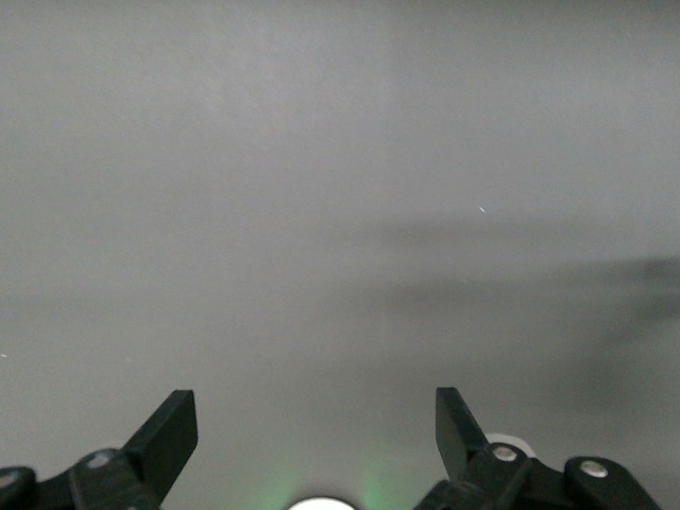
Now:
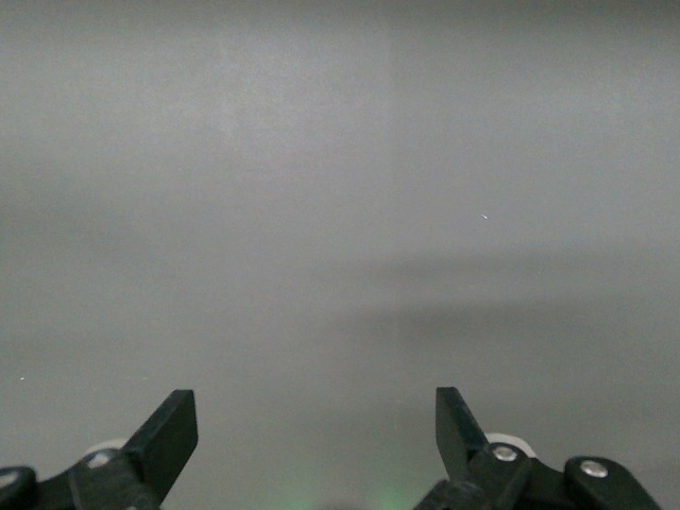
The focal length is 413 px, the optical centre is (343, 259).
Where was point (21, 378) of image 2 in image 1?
[1, 358]
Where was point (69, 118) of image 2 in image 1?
[43, 88]
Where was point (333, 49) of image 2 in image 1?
[328, 23]
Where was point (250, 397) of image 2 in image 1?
[235, 383]
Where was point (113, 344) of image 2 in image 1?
[95, 327]
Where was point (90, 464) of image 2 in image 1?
on the gripper
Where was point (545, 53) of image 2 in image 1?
[555, 36]
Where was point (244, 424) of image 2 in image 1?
[230, 409]
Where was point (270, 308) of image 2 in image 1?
[257, 295]
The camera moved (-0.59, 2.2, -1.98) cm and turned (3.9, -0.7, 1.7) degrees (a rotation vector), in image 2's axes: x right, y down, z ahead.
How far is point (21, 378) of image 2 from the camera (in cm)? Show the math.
Same point in image 1: (1, 358)
Lens distortion: small
With the camera's turn undone = (1, 358) rotated by (-3.9, 0.7, -1.7) degrees = (6, 397)
Parallax in y = 397 − 378 = 19 px
Pixels from centre = 397 − 259 = 138 px
Depth = (focal length × move down − pixels from centre × move ahead) ÷ parallax = (413 × 2.2 − 138 × (-1.98)) ÷ 19 = (908.6 − (-273.24)) ÷ 19 = 1181.84 ÷ 19 = 62.2 cm
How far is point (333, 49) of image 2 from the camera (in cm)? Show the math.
Same point in image 1: (328, 23)
Lens distortion: small
With the camera's turn undone = (328, 23) rotated by (-3.9, 0.7, -1.7) degrees = (327, 59)
Parallax in y = 59 − 49 = 10 px
Pixels from centre = 59 − 259 = -200 px
Depth = (focal length × move down − pixels from centre × move ahead) ÷ parallax = (413 × 2.2 − (-200) × (-1.98)) ÷ 10 = (908.6 − 396) ÷ 10 = 512.6 ÷ 10 = 51.3 cm
